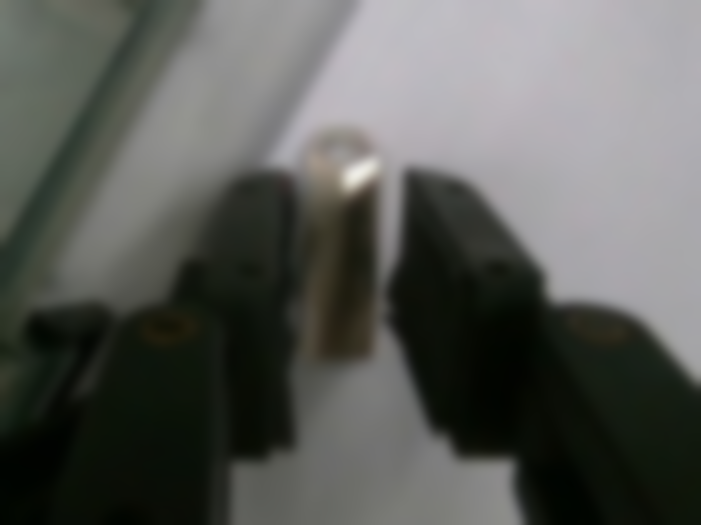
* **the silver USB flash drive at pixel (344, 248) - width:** 0.4 in
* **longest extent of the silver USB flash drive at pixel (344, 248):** 1.4 in
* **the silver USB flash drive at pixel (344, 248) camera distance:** 4.1 in
